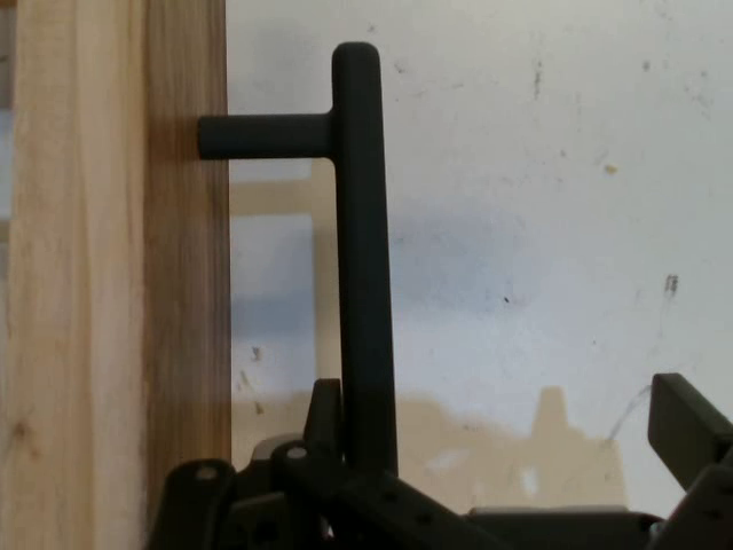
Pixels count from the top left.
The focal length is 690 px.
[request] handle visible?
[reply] yes
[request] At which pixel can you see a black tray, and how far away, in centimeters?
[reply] not found
